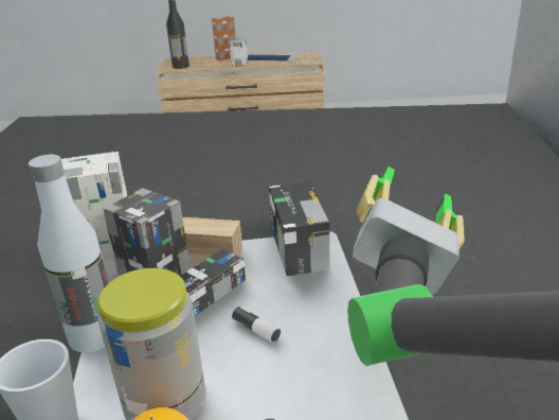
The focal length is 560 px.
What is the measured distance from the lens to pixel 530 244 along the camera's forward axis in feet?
2.65

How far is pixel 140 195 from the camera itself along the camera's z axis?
73.2 centimetres

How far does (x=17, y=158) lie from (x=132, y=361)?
813 millimetres

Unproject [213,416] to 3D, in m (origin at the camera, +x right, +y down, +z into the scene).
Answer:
(-0.067, 0.209, 0.571)

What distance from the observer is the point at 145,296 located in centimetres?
51.3

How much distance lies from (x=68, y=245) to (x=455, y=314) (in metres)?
0.40

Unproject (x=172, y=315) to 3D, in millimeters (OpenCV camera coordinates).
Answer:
(-95, 93, 501)

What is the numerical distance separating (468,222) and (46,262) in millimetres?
605

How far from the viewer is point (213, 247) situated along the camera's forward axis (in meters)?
0.79

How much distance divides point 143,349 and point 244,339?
0.616 feet

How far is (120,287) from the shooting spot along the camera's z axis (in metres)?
0.53

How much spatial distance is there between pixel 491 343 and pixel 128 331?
0.985 ft

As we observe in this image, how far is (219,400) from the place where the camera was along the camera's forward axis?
1.930 ft

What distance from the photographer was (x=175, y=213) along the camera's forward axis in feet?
2.34

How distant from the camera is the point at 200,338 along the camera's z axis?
671mm

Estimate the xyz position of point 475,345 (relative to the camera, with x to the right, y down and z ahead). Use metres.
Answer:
(0.130, 0.089, 0.366)

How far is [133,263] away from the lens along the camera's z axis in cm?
72.1
